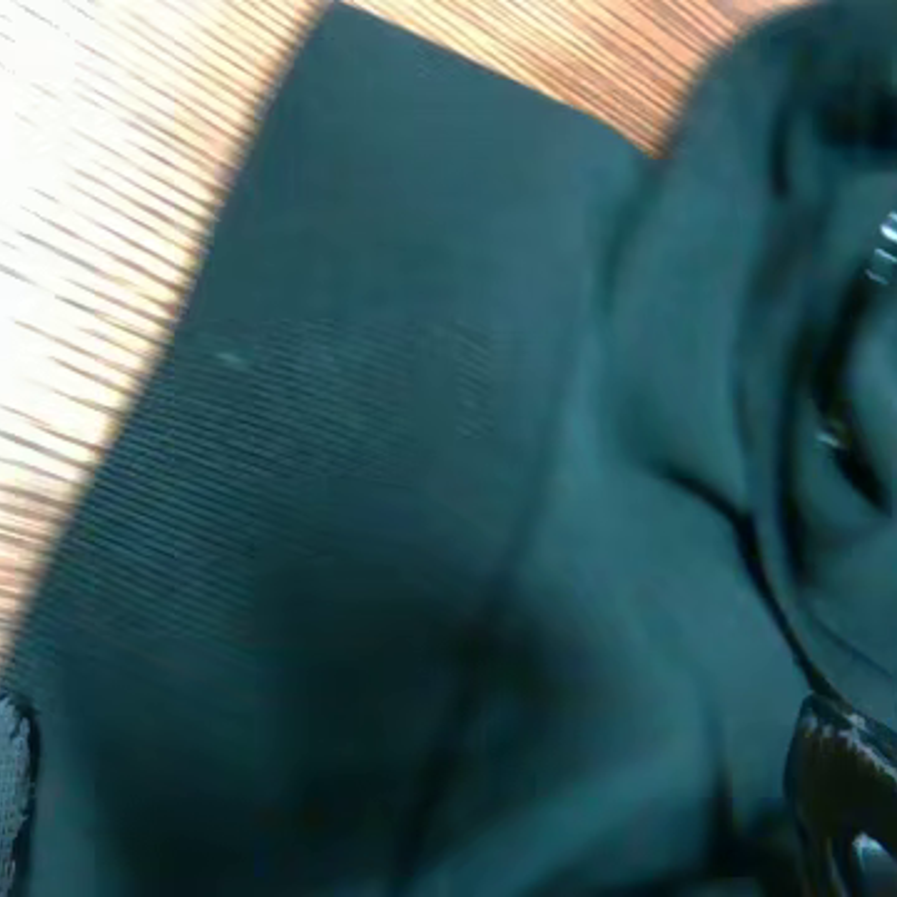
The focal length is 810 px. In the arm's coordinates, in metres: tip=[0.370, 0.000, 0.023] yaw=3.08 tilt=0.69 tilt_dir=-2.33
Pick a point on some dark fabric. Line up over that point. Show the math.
Dark fabric: at (482, 556)
Going straight down, the gripper lands at: (305, 677)
Offset right in the picture: about 0.029 m
Offset up in the picture: about 0.018 m
Picture right, in the arm's axes = (cos(yaw), sin(yaw)) = (cos(3.08), sin(3.08)) = (-0.998, 0.062)
Picture up, in the arm's axes = (-sin(yaw), cos(yaw)) = (-0.062, -0.998)
Move = offset right * picture right + offset up * picture up = 0.029 * (-0.998, 0.062) + 0.018 * (-0.062, -0.998) = (-0.030, -0.016) m
New position = tip + move = (0.370, 0.000) + (-0.030, -0.016) = (0.340, -0.016) m
Length of the move = sqrt((-0.030)^2 + (-0.016)^2) = 0.034 m
Lined up to begin with (within 0.02 m)? 0.034 >= 0.02, so no
